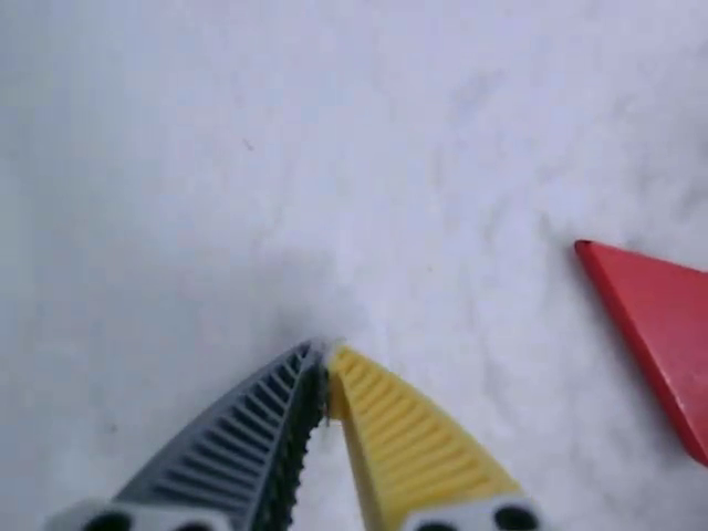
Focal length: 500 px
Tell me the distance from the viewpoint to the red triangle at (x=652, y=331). 130 millimeters.
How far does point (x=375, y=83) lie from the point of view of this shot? 136 millimeters.
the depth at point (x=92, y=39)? 136 millimeters.
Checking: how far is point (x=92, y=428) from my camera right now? 140 millimeters.
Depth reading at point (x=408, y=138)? 137 millimeters.
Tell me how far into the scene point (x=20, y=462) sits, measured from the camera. 140 millimeters.
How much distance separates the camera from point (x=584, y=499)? 140 millimeters.
